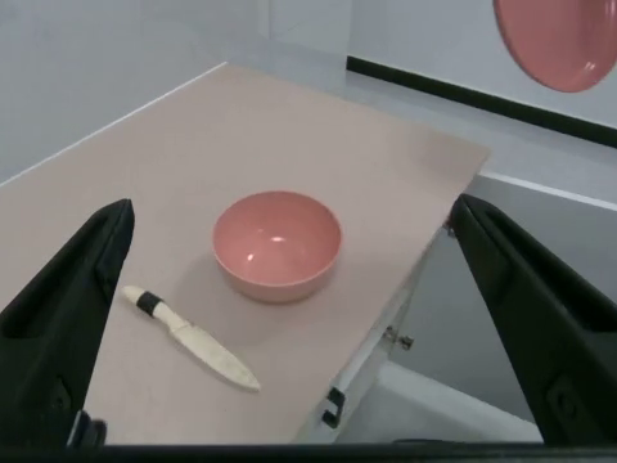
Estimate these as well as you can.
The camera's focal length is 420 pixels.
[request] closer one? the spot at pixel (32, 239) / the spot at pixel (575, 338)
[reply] the spot at pixel (575, 338)
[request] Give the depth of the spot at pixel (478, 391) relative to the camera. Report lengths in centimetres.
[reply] approximately 108.1cm
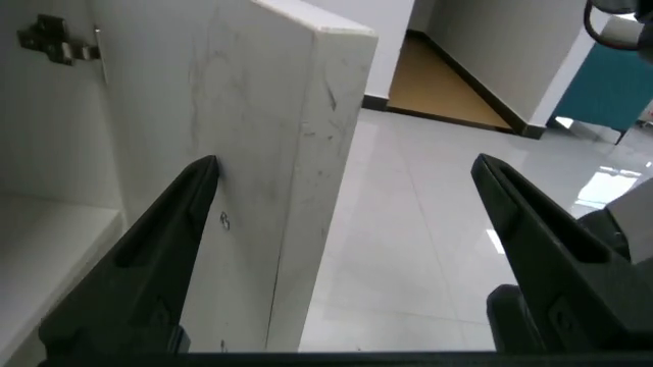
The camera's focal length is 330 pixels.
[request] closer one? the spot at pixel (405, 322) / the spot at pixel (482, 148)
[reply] the spot at pixel (405, 322)
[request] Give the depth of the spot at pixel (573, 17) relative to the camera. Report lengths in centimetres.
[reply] approximately 160.0cm
